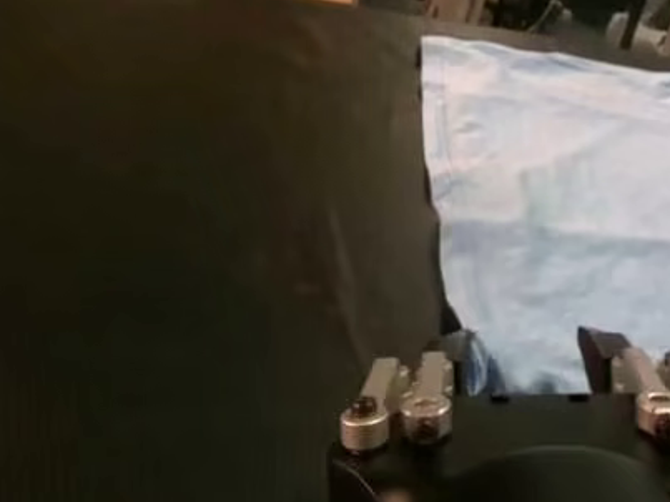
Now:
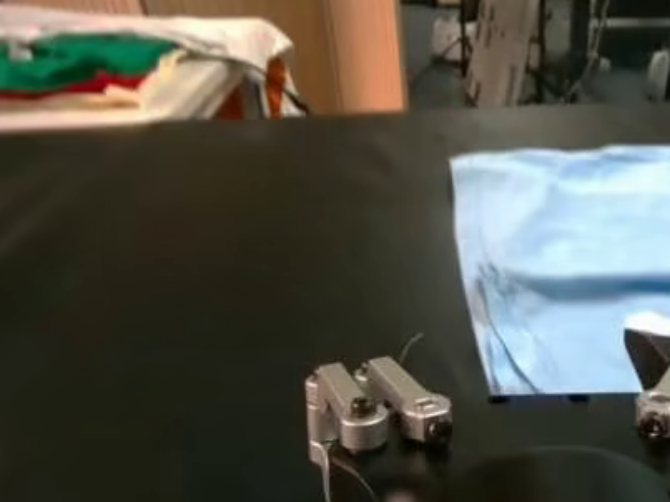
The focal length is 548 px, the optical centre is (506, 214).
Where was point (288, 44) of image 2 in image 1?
out of view
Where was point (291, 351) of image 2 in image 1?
[182, 181]
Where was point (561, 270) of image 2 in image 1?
[450, 159]
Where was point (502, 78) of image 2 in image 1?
[461, 8]
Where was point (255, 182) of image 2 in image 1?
[171, 34]
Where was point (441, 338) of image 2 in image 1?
[326, 193]
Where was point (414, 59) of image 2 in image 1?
out of view
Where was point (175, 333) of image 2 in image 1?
[67, 148]
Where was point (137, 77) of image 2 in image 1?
out of view
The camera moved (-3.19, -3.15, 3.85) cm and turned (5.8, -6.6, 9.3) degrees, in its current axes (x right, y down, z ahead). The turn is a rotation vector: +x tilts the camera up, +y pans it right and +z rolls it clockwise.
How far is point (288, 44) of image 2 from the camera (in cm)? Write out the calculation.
Match in image 1: out of view, so can't triangulate
Depth by eye: about 108.0 cm
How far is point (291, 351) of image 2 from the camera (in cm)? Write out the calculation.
Match in image 1: (182, 181)
Lens distortion: small
With the camera's turn undone = (182, 181) rotated by (-5.8, 6.6, -9.3) degrees = (264, 282)
Parallax in y = 282 - 351 = -69 px
Pixels from centre = 282 - 214 = 68 px
Depth = (focal length * move down - pixels from centre * move ahead) / parallax = (548 * (-3.15) - 68 * 3.85) / (-69) = (-1726.2 - 261.8) / (-69) = -1988 / (-69) = 28.8 cm
